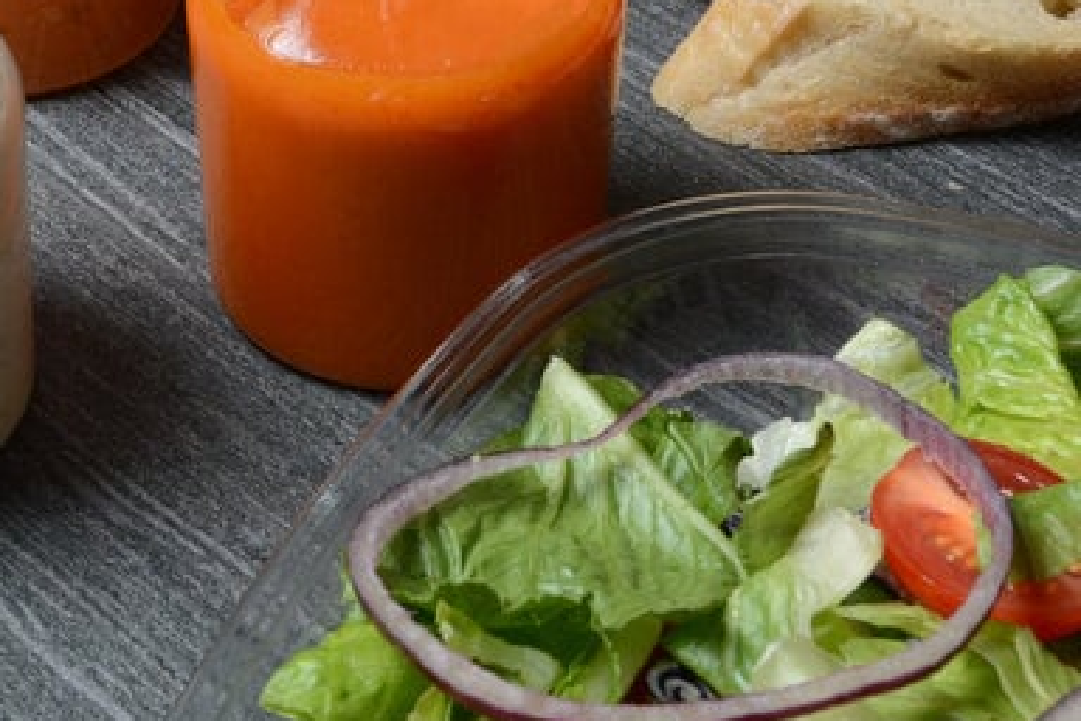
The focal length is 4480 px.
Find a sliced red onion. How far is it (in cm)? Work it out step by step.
Location: (722, 708)
Edges: (378, 623), (1009, 522)
Size in pixels = √((1009 - 378)² + (623 - 522)²) = 639 px
Actual size ≈ 7.0 cm
Depth = focal length × actual size / size in pixels = 4480 × 7.0 / 639 = 49.1 cm
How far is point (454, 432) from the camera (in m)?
0.533
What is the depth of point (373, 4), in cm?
56.8
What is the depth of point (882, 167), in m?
0.629
